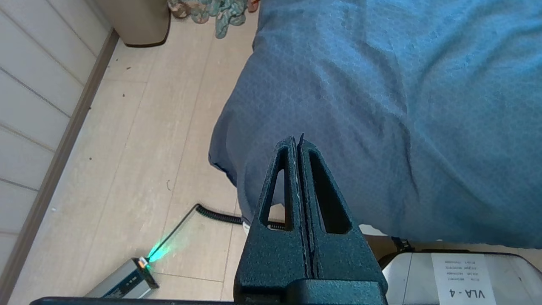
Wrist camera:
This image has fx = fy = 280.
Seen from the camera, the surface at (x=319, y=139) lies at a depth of 27.5 centimetres.
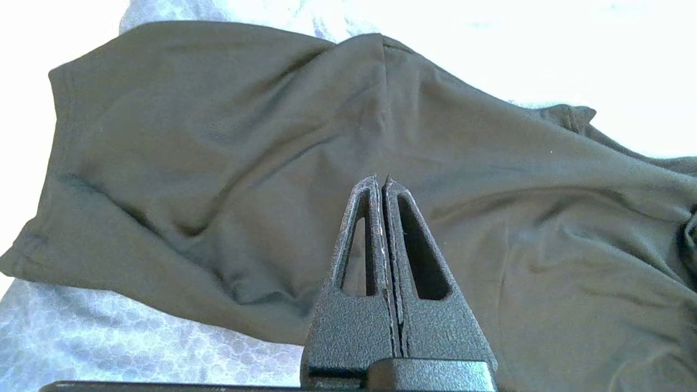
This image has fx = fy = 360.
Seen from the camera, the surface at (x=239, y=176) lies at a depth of 20.4 centimetres.
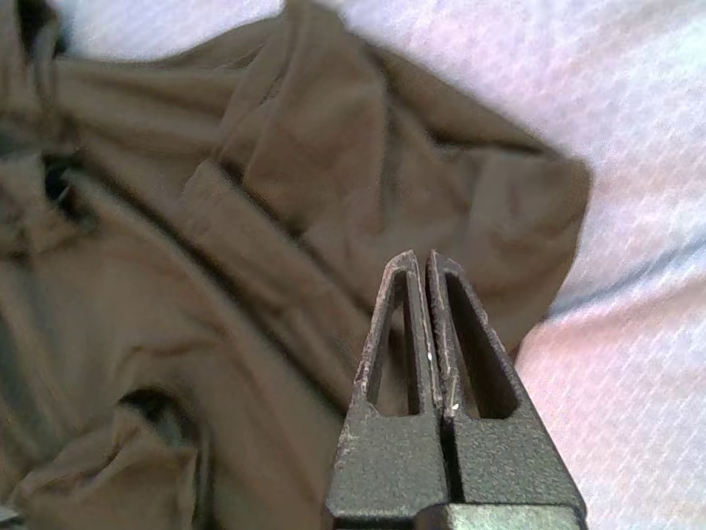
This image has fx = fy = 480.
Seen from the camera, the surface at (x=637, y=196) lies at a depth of 19.3 centimetres.
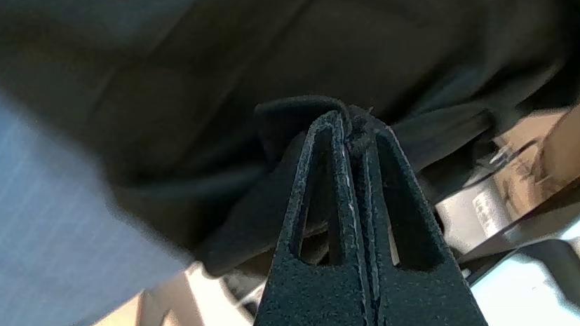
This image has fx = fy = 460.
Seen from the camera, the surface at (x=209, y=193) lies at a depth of 20.6 centimetres.
